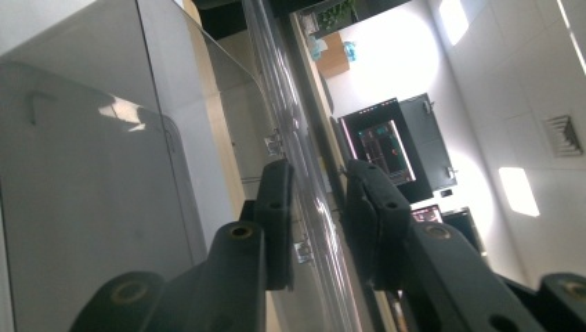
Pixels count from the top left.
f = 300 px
Say the depth of point (192, 233). (in m)
Answer: 0.28 m.
Say the depth of point (96, 179). (in m)
Answer: 0.20 m.
Say the depth of point (102, 249). (in m)
Answer: 0.19 m.
Say the depth of point (570, 83). (in m)
Answer: 2.27 m.
